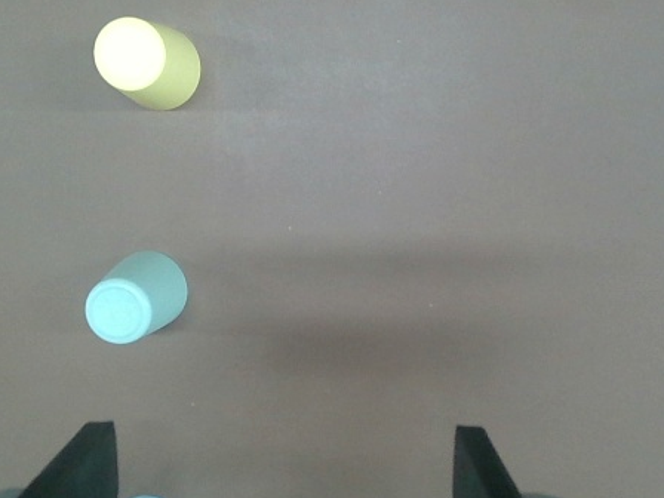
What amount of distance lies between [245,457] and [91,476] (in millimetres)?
479

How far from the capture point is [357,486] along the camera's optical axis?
0.590 metres

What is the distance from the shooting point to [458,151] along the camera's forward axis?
0.535 metres

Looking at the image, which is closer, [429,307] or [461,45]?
[461,45]

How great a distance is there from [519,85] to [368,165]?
6.21 inches

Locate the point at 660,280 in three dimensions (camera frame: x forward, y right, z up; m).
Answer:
(0.554, 0.318, -0.031)

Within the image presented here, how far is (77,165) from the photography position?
540 mm

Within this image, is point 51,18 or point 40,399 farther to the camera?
point 40,399

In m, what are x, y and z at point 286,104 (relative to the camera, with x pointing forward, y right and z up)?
(0.529, -0.042, 0.135)

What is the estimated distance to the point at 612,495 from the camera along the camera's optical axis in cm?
59.0

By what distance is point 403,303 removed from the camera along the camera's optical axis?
0.559 meters

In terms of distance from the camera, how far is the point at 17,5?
516mm

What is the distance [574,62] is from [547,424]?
352 mm

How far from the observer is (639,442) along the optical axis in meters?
0.581

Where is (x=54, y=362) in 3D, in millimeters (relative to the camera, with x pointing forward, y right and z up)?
(572, -277, -113)

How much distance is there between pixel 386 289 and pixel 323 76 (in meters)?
0.210

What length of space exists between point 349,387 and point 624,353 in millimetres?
274

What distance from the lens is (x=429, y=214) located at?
0.545 m

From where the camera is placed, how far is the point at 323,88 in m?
0.527

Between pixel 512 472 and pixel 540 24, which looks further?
pixel 512 472

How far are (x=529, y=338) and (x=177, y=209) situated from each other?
0.364 metres
